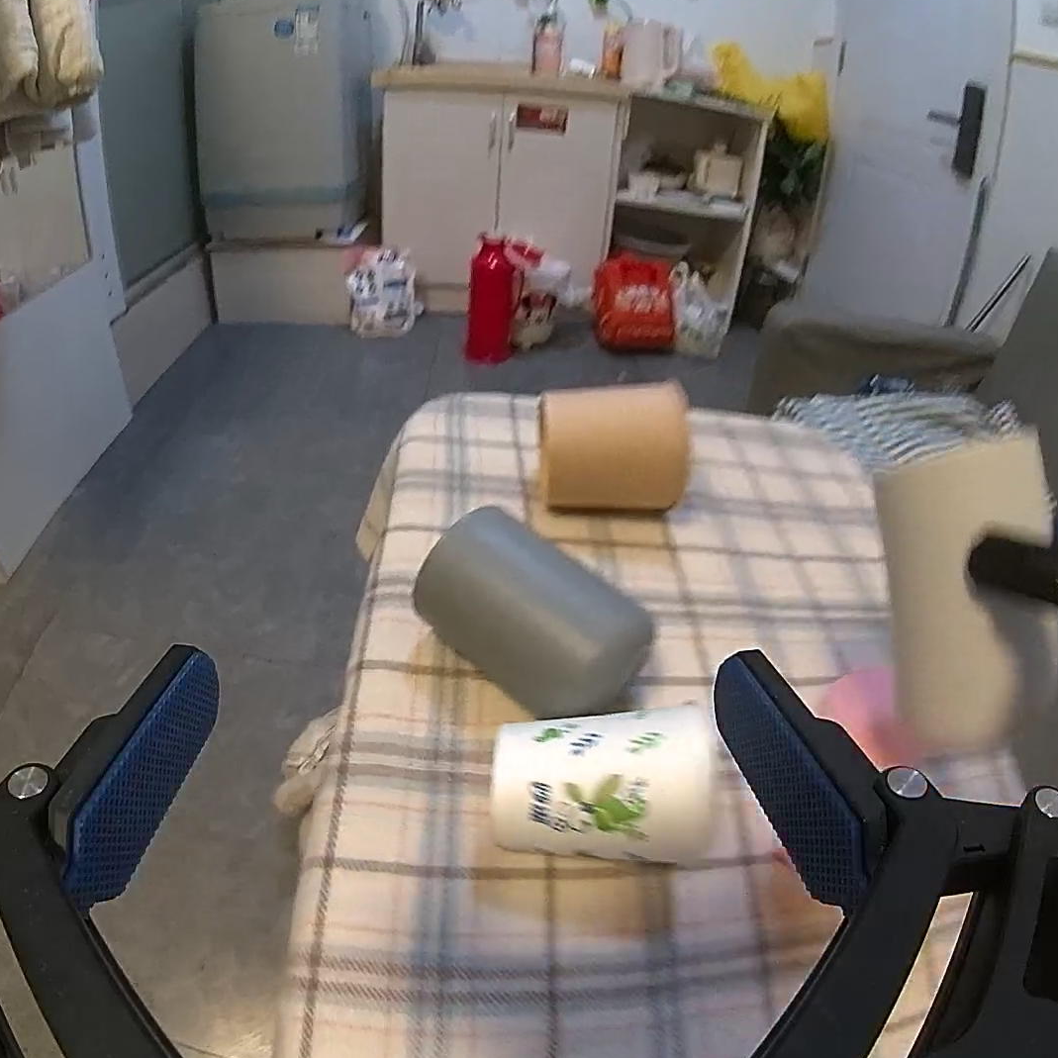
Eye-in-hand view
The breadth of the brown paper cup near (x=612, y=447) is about 93 mm.
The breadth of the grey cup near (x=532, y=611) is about 69 mm.
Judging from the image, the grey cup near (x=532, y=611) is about 112 mm long.
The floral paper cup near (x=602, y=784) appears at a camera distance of 196 mm.
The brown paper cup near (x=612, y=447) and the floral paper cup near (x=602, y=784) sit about 212 mm from each other.
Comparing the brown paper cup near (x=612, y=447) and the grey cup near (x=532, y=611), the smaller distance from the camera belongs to the grey cup.
